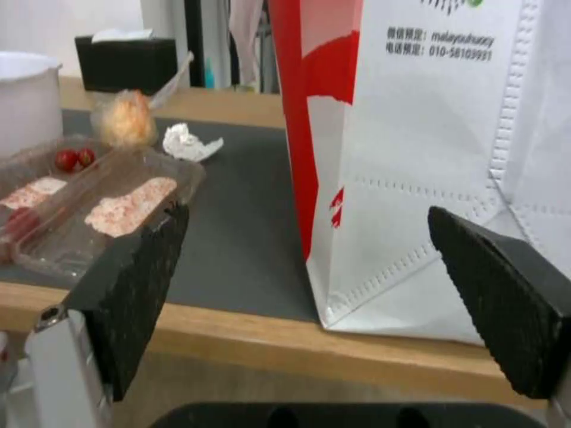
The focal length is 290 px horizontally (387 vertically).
Range to the point at (x=80, y=44)? A rough figure will do.
Answer:
around 69 cm
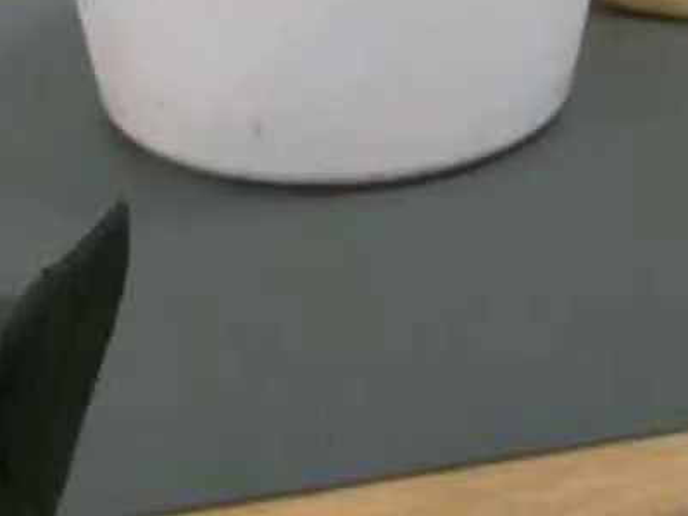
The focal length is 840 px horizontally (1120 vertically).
Range to the point at (x=204, y=38)? A rough figure will do.
Answer:
around 25 cm
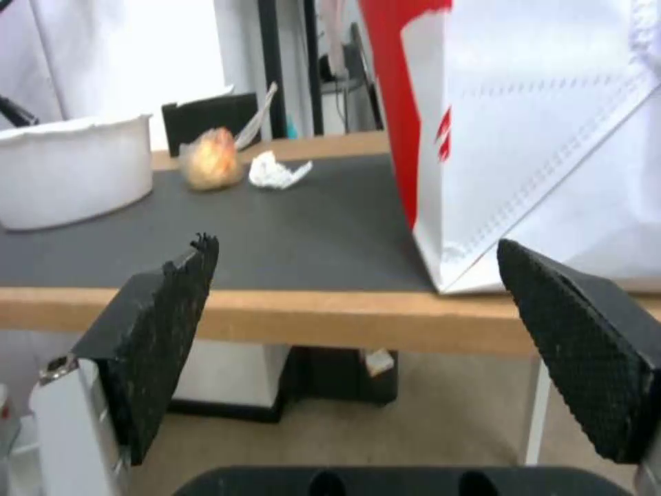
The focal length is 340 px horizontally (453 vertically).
Range to the point at (x=595, y=73)? A rough figure will do.
Answer:
around 18 cm
